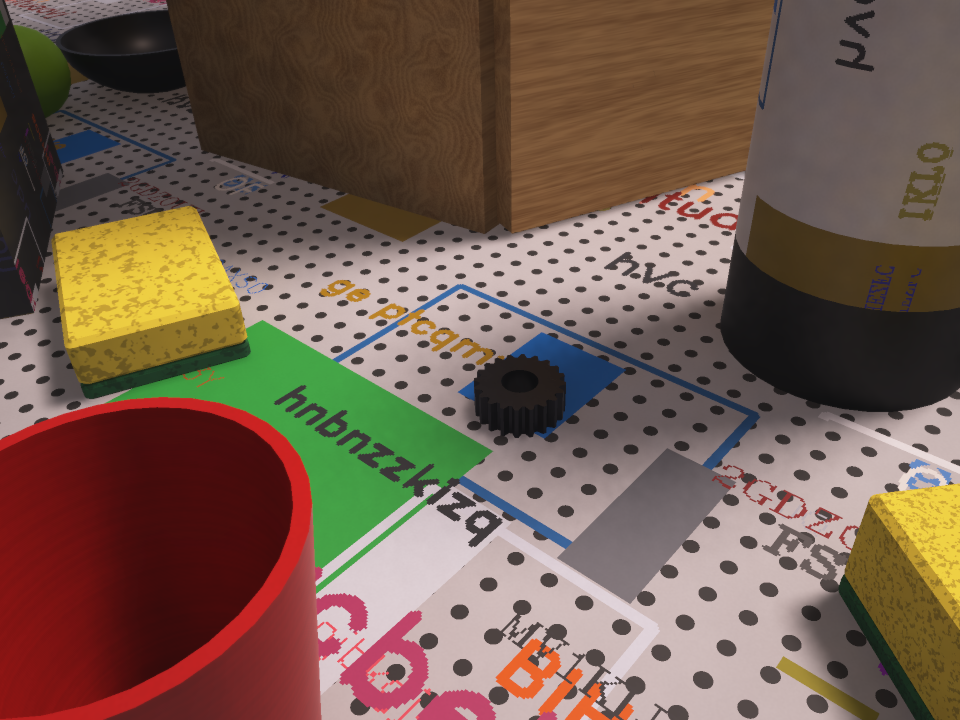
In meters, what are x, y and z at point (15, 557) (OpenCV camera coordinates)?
(-0.084, 0.036, 0.151)

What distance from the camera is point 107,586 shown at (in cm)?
16.8

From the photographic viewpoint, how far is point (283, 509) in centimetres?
14.8

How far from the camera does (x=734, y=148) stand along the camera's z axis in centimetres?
42.2

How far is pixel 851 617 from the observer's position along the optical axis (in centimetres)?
21.5

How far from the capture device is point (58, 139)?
50.5cm

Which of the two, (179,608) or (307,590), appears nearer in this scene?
(307,590)

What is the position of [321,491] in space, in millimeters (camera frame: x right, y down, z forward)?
(-49, 41, 257)

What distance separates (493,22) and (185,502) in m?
0.25

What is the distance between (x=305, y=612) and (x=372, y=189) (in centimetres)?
31.4

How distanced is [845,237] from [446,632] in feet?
0.54

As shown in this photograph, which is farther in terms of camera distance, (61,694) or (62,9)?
(62,9)

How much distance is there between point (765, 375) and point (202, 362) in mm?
204

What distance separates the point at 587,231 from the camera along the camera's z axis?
0.39 metres

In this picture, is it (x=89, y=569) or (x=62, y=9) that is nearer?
(x=89, y=569)

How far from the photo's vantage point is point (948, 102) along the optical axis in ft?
0.72

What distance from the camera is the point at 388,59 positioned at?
371mm
